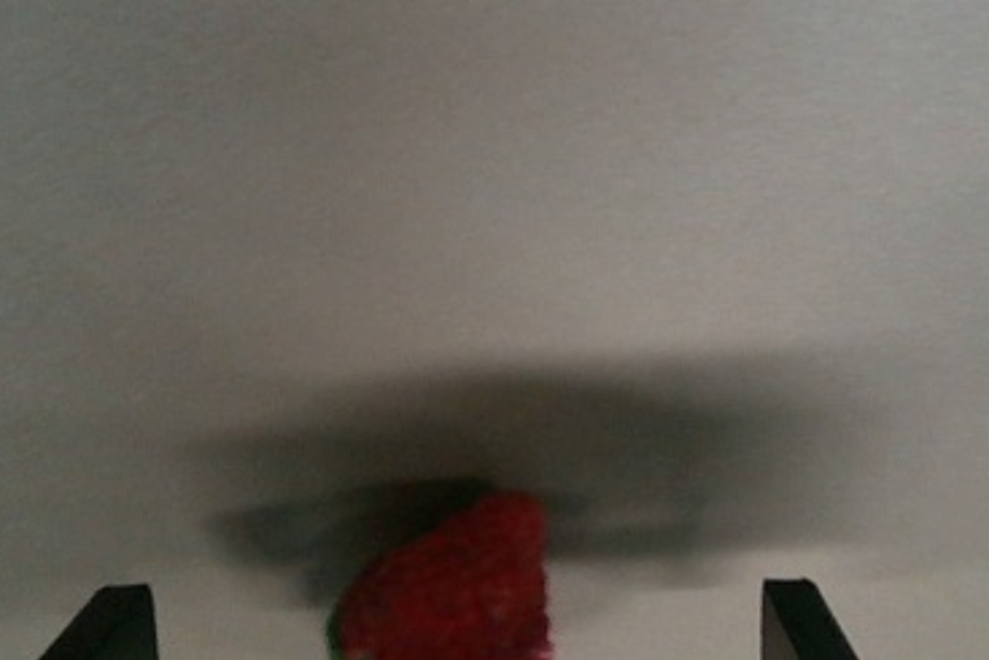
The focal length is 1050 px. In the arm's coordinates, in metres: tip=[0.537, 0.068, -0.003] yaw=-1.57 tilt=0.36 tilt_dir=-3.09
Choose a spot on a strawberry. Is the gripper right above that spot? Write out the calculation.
Strawberry: pixel (445, 629)
Where the gripper would land: (460, 601)
Gap right in the image ≈ -0.001 m
Gap up in the image ≈ 0.012 m (measured parallel to the ground, though from here the point appears below the landing spot)
Image right, in the arm's axes = (cos(yaw), sin(yaw)) = (cos(-1.57), sin(-1.57)) = (0.001, -1.000)
Image up, in the arm's axes = (-sin(yaw), cos(yaw)) = (1.000, 0.001)
Move = gap right * image right + gap up * image up = -0.001 * (0.001, -1.000) + 0.012 * (1.000, 0.001) = (0.012, 0.001) m
Goal = tip + move = (0.537, 0.068) + (0.012, 0.001) = (0.549, 0.069) m
Length of the move = sqrt(0.012^2 + 0.001^2) = 0.012 m
Lined up (within 0.02 m)? 0.012 < 0.02, so yes
